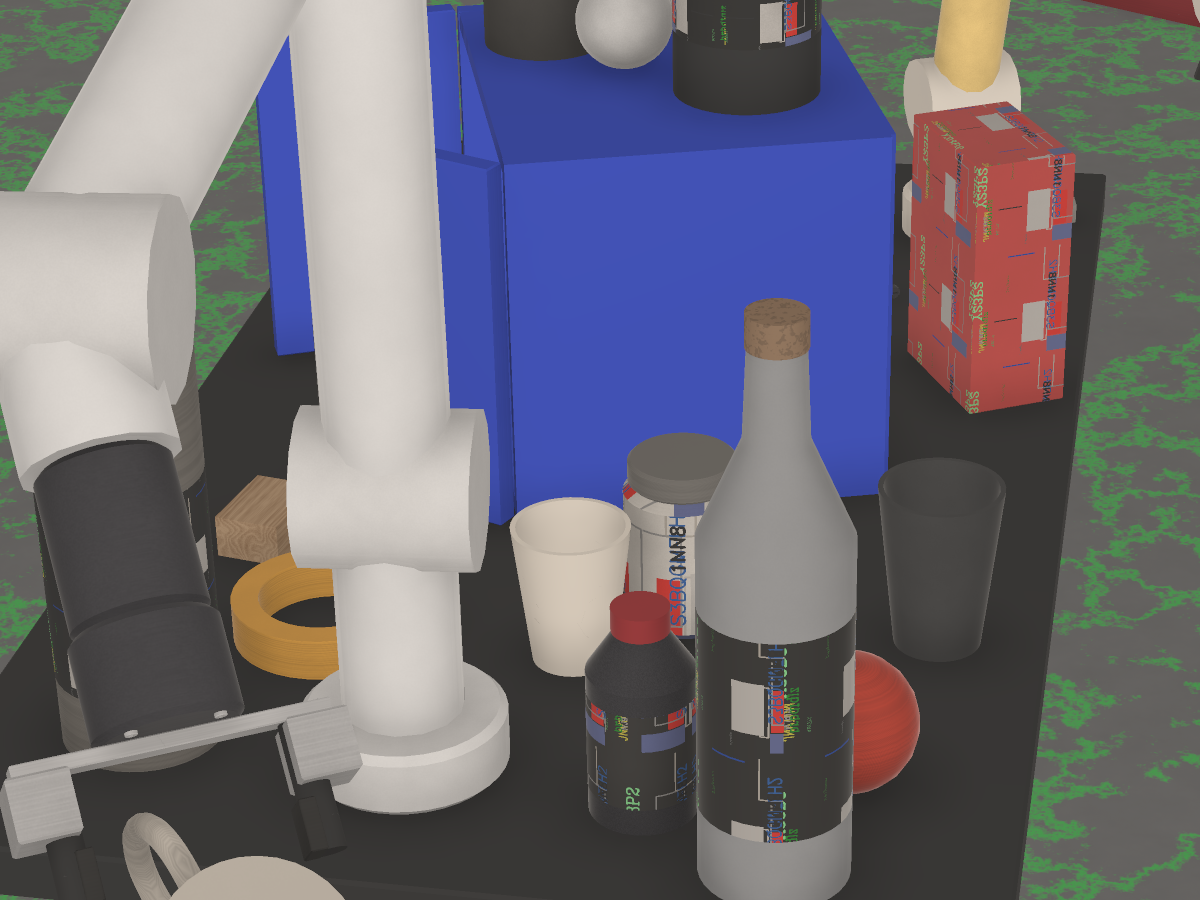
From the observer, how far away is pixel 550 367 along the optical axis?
1790 millimetres

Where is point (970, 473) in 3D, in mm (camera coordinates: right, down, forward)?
(203, 13, 1686)

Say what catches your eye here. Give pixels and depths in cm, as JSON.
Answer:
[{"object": "block", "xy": [255, 522], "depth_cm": 179.0}]

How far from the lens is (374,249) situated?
4.698ft

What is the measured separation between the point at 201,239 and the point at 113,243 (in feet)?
9.873

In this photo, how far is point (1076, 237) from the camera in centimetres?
219.7

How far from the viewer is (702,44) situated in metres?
1.780

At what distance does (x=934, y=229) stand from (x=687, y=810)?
0.547m

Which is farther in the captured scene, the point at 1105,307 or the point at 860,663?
the point at 1105,307

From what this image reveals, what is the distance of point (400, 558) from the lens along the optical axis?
4.956 ft

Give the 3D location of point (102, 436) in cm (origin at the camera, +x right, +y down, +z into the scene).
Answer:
(-18.6, -0.5, 114.6)

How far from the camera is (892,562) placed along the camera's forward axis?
1668 millimetres

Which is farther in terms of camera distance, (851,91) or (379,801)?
(851,91)

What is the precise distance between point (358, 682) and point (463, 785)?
0.075 metres

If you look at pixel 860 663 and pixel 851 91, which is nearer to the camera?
pixel 860 663

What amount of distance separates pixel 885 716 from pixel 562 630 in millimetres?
209

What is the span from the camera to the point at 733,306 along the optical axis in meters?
1.789

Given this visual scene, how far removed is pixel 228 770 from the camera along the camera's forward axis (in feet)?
5.260
